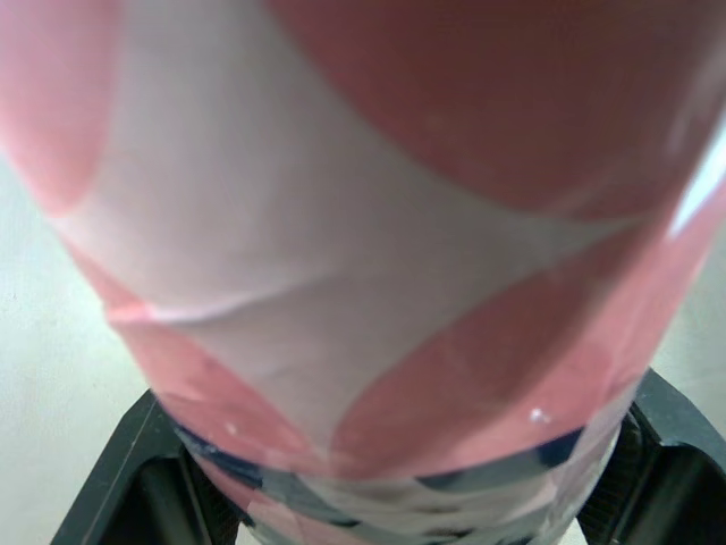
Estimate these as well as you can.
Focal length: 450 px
> Need depth of the spot at pixel x=445, y=137 from the camera. In inches, please.
1.9
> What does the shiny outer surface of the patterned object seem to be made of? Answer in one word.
Plastic
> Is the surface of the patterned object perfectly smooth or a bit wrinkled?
A bit wrinkled
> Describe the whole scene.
A shiny object with a pink and whitish pattern fills most of the view, very close to the camera. Dark gripper parts are visible at the lower left and lower right, and there is a plain pale surface behind.
> How far does the spot at x=363, y=228 lie from the point of view of this shot (inches)?
2.0
> Tell me how far it is between the spot at pixel x=332, y=376 and the spot at x=363, y=228. In inches, please.
0.7
> how much further is the spot at pixel x=16, y=130 than the spot at pixel x=281, y=225 from the cam
In inches, please.
0.9
